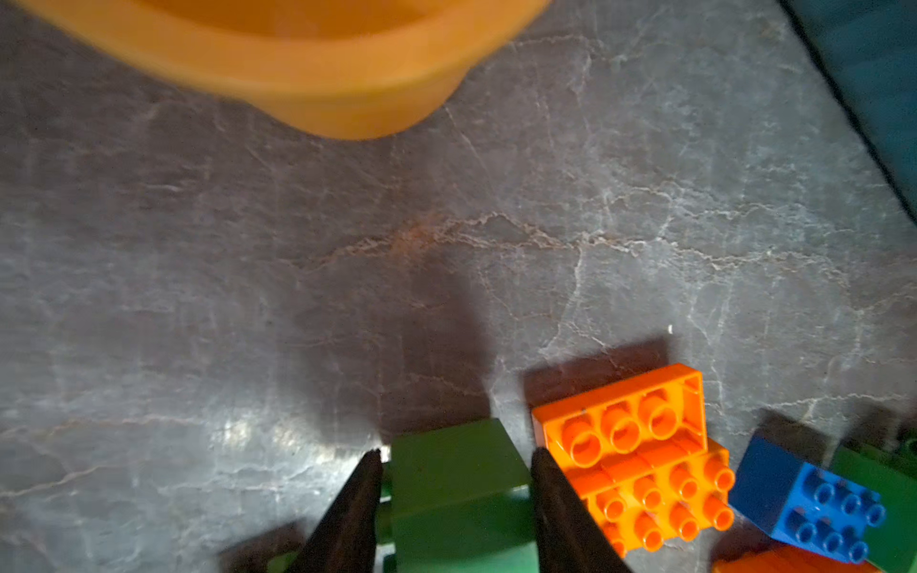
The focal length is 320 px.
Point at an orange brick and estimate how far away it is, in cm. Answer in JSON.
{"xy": [628, 426], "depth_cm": 12.2}
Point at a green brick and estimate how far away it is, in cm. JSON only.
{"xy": [463, 514], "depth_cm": 7.9}
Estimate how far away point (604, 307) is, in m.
0.125
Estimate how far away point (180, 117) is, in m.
0.093
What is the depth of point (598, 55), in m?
0.113
